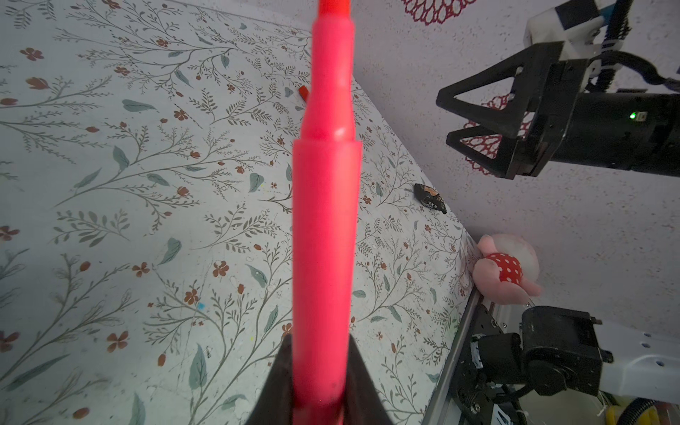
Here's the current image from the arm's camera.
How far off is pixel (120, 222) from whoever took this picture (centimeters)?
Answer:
22.6 cm.
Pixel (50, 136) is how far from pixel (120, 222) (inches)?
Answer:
About 4.1 in.
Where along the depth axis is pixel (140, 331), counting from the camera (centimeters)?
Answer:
19.8 cm or so.
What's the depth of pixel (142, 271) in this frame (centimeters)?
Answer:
Estimated at 21.8 cm.
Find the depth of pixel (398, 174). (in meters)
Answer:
It's 0.542 m away.
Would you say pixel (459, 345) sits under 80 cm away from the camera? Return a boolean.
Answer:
True
